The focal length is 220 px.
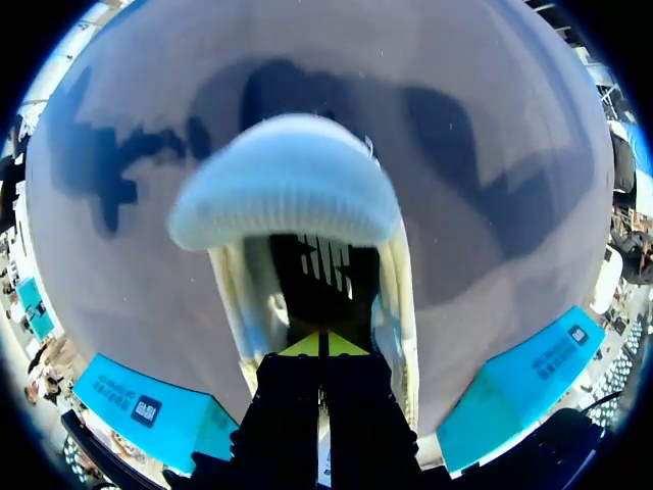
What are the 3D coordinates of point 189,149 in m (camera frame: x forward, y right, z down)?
(0.127, -0.103, -0.076)

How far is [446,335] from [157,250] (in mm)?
302

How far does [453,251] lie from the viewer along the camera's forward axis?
160mm

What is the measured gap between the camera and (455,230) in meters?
0.15

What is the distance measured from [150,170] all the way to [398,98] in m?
0.20

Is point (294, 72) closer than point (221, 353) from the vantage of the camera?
Yes

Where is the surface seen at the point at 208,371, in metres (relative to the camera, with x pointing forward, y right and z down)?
(0.211, -0.146, 0.152)

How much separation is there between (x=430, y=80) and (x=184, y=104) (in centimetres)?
19.1

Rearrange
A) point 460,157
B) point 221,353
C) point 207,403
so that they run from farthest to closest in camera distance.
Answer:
1. point 207,403
2. point 221,353
3. point 460,157

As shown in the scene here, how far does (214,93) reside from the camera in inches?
4.43

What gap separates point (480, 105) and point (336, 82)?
0.12 metres

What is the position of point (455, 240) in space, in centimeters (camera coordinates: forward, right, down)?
(15.7, 10.9, -0.8)

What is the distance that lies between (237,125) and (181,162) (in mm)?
54

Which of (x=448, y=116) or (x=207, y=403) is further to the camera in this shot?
(x=207, y=403)

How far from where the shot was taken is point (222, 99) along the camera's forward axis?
0.378ft

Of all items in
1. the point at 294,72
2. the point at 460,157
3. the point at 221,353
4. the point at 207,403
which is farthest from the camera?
the point at 207,403

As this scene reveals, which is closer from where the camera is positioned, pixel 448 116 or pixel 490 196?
pixel 448 116

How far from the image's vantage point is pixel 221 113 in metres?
0.12

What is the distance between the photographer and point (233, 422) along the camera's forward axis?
26.3cm

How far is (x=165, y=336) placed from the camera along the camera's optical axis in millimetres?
191

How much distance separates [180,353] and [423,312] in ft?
0.93

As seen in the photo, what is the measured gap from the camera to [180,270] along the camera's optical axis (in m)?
0.16

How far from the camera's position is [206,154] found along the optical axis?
0.13 meters
